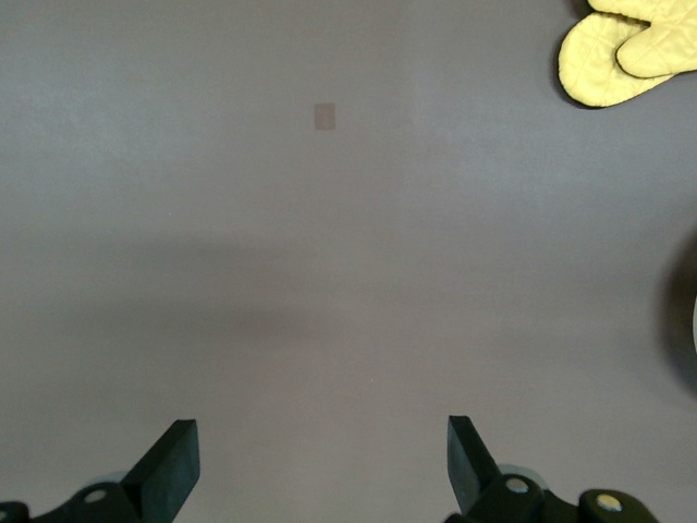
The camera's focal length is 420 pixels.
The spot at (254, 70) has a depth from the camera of 48.4 centimetres.
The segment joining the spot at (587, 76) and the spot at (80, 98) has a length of 58.3 centimetres.
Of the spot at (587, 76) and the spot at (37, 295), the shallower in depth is the spot at (587, 76).
